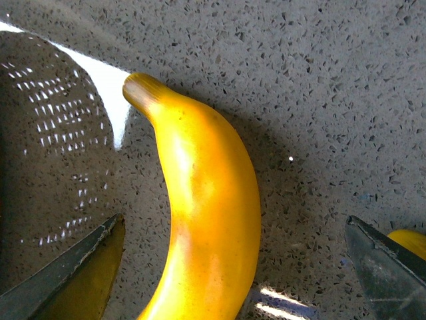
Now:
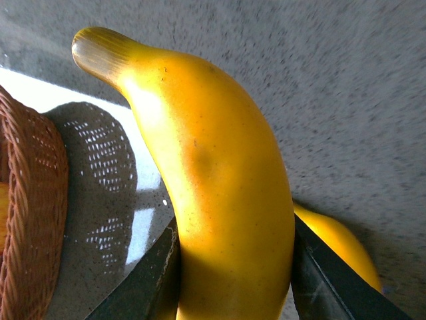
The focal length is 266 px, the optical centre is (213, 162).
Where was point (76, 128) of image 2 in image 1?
[12, 75]
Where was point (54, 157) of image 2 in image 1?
out of view
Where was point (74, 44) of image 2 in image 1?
moved
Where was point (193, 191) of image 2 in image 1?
moved
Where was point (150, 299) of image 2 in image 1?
on the gripper
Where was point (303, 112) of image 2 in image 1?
out of view
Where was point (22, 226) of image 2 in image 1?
out of view
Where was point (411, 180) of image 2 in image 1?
out of view
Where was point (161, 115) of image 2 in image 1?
moved
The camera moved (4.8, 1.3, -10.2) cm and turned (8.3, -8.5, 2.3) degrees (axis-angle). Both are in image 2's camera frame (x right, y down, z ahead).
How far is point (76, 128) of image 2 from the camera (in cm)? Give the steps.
Same point in image 1: (12, 75)
Lens distortion: small
Without the rotation = (12, 75) rotated by (-8.3, 8.5, -2.3) degrees = (71, 128)
Parallax in x = 71 - 76 = -5 px, too small to triangulate
Depth ≈ 28.9 cm
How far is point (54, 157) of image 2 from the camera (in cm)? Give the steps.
Same point in image 1: out of view, so can't triangulate
Depth ≈ 26.7 cm
